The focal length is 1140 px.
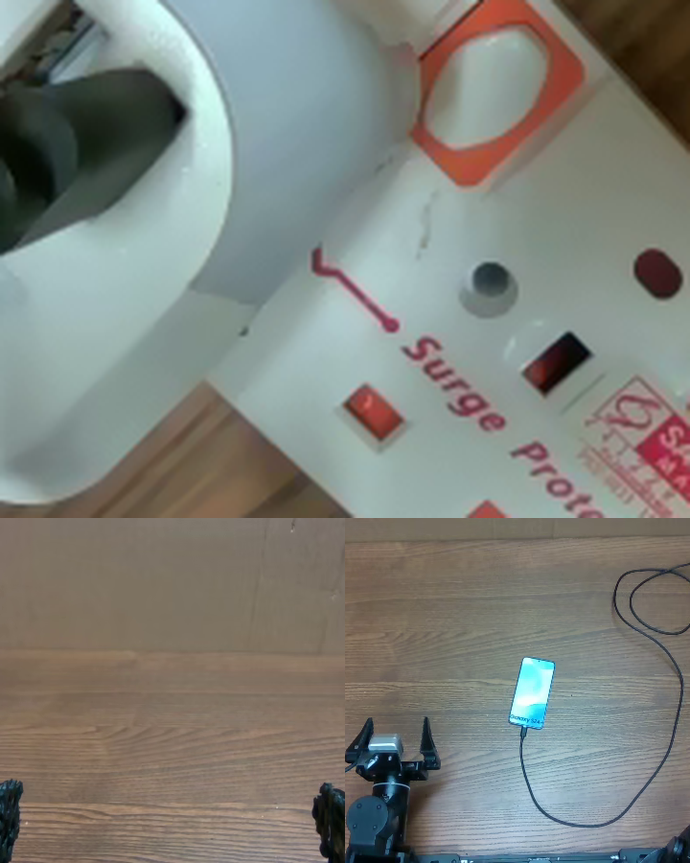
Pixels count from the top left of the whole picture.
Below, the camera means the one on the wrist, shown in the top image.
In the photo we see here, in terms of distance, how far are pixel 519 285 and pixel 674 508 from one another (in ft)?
0.119

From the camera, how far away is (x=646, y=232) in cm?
13.7

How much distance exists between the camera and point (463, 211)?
0.139m

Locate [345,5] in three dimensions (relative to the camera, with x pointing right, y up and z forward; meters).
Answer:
(0.001, 0.024, 0.112)

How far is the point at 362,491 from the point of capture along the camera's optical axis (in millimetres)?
152

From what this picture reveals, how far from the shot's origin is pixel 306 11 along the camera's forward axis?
0.108 meters

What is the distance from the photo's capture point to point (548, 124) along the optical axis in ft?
0.450

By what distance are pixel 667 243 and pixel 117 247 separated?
0.214 ft

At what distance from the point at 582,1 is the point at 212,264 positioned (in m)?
0.071

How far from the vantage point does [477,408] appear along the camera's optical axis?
145 millimetres

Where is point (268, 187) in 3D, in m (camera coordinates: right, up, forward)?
(-0.006, 0.007, 0.110)

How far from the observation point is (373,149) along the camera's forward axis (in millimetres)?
117

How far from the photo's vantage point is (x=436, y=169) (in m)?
0.138

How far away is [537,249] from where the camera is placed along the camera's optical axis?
5.46 inches

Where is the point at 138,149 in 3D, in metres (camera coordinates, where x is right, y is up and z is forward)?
(-0.017, 0.009, 0.103)
